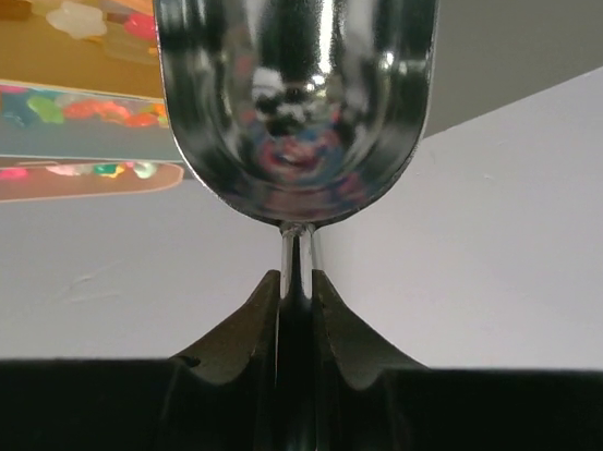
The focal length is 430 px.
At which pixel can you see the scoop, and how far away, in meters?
(294, 86), 0.105 meters

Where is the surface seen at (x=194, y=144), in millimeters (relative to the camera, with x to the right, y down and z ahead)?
(-27, -21, 109)

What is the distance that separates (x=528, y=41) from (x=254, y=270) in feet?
1.53

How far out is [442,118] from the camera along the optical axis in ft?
1.45

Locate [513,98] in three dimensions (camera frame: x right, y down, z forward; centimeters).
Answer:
(20.8, -12.5, 41.3)

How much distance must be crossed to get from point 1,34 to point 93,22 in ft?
0.11

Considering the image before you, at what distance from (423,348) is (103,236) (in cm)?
42.7

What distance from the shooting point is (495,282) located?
1.495ft

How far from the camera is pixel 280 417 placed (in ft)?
0.33

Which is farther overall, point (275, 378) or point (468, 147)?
point (468, 147)

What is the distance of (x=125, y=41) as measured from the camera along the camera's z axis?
0.19 meters

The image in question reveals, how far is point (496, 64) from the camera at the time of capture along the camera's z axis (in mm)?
323

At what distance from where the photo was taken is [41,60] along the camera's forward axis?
0.567 feet

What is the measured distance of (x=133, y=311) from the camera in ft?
1.78

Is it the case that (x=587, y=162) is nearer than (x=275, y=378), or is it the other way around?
(x=275, y=378)

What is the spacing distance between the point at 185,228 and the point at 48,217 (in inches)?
6.55

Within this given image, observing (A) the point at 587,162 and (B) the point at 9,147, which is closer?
(B) the point at 9,147

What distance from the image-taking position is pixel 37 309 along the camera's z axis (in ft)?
1.59
